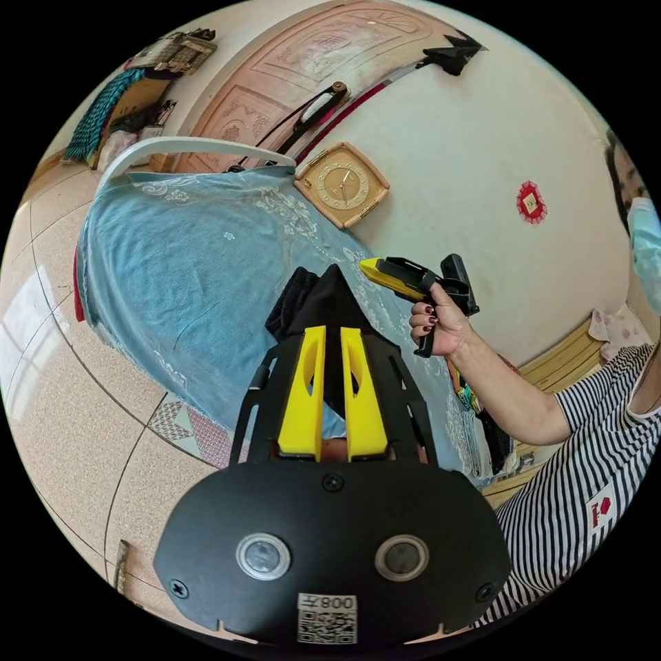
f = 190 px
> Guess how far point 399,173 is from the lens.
97.6 cm
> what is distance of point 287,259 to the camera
56.0 cm
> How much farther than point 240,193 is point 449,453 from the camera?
18.0 cm
